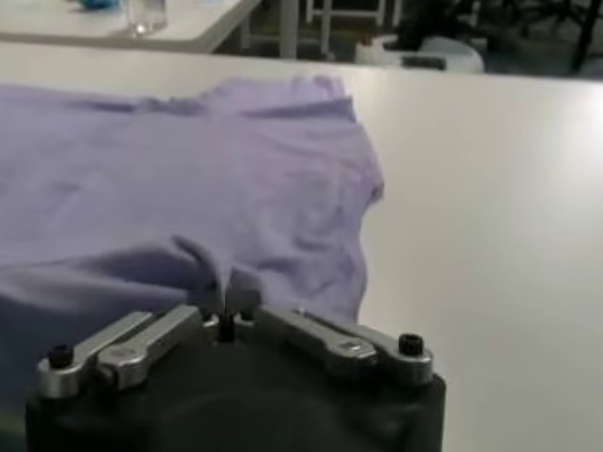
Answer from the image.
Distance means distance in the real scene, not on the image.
(1) What's the distance between pixel (600, 312) and pixel (590, 142)? Roughly is fine. Write numbers in words.
Solution: Ten inches.
(2) Please tell me whether pixel (364, 208) or pixel (349, 127) is farther from the camera.
Solution: Pixel (349, 127).
(3) Pixel (590, 142) or pixel (481, 309): which one is farther away from the camera?
Solution: Pixel (590, 142).
(4) Tell me which of pixel (332, 41) and pixel (600, 312) sits nearer to the lens.
Solution: Pixel (600, 312).
(5) Calculate the distance from pixel (332, 41) to pixel (407, 5). Roughly is fine. Write numbers in words.
Solution: Twenty-two inches.
(6) Say the depth of pixel (407, 5). Roughly is fine. Write numbers in words.
Solution: One hundred forty-one inches.
